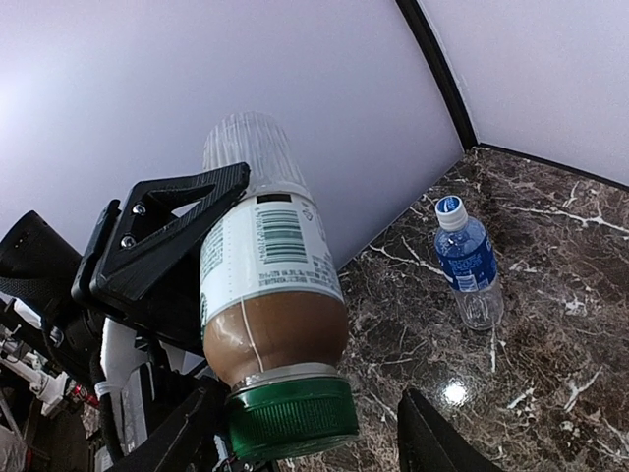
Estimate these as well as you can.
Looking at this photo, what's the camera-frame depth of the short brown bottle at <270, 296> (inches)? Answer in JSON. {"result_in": 4}
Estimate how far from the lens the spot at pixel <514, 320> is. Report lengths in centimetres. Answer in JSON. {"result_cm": 39}
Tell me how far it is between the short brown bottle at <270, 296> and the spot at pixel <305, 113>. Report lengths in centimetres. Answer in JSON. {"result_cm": 54}
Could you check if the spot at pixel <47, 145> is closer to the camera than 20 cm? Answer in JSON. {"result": false}
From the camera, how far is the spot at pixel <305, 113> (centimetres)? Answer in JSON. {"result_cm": 58}
